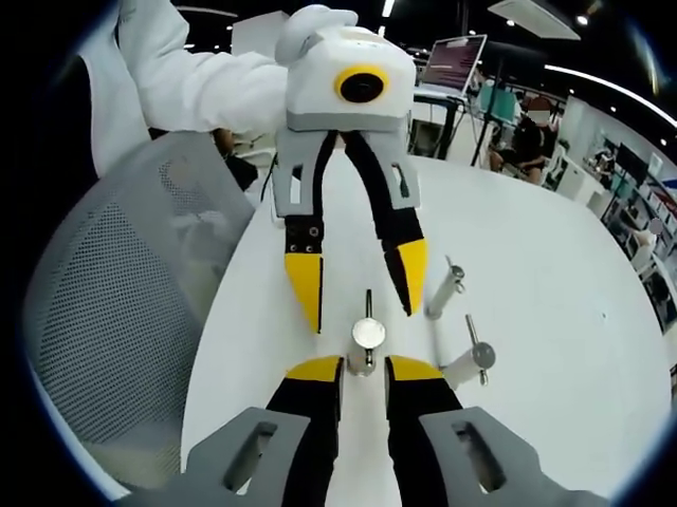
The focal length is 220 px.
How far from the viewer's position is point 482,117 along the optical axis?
1.377 m

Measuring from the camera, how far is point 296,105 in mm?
99

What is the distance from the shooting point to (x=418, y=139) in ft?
6.446

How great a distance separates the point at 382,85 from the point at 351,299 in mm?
181

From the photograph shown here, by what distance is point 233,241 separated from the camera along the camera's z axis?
270 millimetres

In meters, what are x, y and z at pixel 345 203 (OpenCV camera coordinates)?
(-0.011, -0.082, 0.330)

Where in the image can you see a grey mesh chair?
[128,318]

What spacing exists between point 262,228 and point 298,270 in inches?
7.30

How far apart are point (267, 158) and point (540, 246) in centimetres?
118.7

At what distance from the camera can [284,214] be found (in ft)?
0.403

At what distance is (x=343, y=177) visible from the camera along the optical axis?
0.390m

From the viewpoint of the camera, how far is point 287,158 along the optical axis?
123 millimetres

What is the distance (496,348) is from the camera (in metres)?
0.177

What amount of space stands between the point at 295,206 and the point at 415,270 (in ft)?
0.271

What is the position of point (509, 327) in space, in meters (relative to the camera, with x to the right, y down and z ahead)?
(0.171, 0.076, 0.192)

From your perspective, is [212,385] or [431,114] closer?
[212,385]

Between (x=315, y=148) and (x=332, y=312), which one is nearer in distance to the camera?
(x=315, y=148)

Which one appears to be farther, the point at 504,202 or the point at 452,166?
the point at 452,166
